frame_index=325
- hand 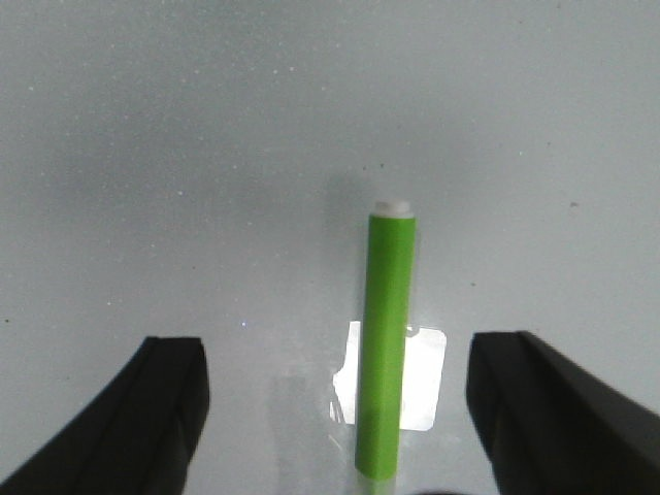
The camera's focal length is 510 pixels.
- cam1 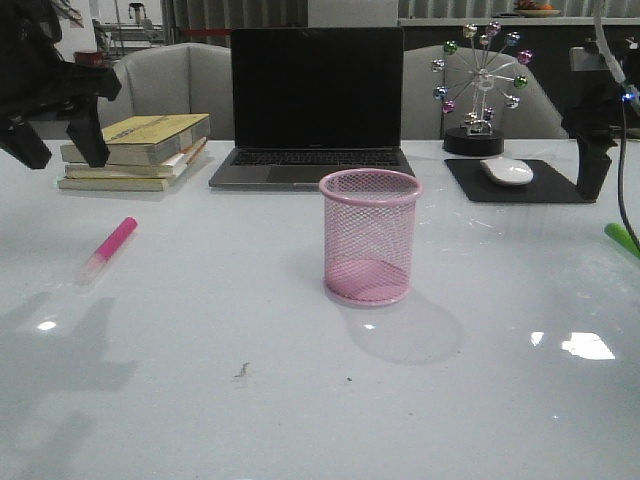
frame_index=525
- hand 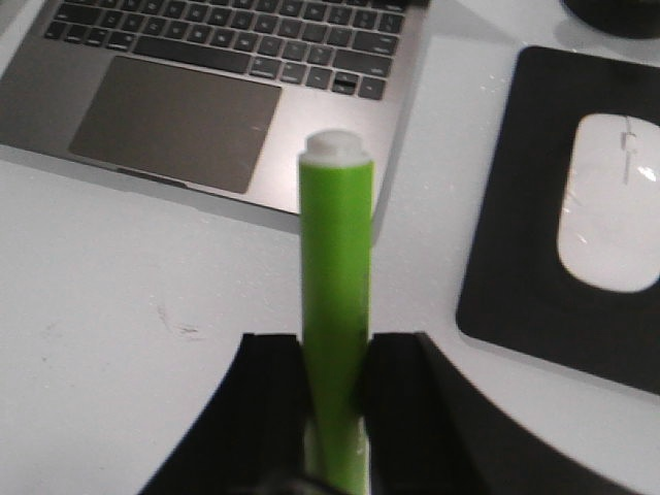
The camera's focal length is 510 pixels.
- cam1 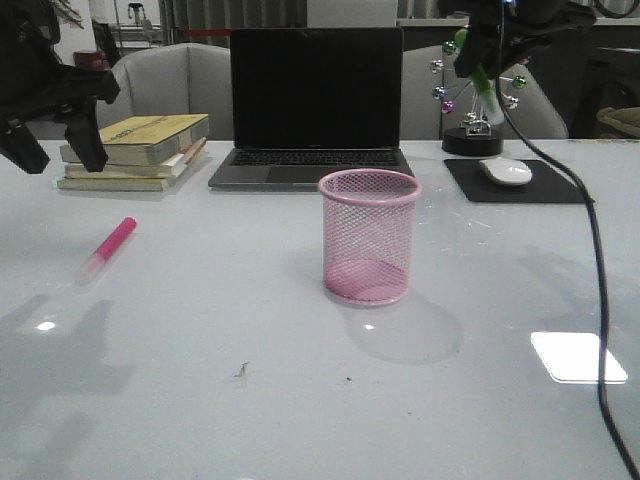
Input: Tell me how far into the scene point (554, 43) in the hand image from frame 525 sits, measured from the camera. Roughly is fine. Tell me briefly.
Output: Around 36 cm.
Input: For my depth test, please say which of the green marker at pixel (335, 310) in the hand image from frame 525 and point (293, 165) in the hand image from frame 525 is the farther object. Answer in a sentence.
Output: Point (293, 165) in the hand image from frame 525 is further away.
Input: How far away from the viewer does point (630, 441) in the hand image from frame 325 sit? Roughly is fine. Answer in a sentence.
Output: That's 7 cm.
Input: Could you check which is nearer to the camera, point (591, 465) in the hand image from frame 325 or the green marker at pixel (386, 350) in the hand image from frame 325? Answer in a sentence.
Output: Point (591, 465) in the hand image from frame 325 is in front.
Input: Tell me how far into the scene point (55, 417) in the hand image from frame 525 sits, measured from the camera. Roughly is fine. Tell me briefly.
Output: Roughly 30 cm.
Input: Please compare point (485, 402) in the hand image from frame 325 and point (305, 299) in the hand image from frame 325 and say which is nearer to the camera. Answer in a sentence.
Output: Point (485, 402) in the hand image from frame 325 is nearer.
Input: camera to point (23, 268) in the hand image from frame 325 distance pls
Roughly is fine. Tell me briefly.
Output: 18 cm or so.
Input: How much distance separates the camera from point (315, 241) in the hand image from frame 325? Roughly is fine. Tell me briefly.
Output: Close to 18 cm.
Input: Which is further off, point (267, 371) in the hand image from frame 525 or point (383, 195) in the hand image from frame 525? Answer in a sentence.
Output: Point (383, 195) in the hand image from frame 525 is farther.
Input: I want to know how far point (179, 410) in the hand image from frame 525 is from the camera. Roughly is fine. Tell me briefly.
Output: Close to 30 cm.
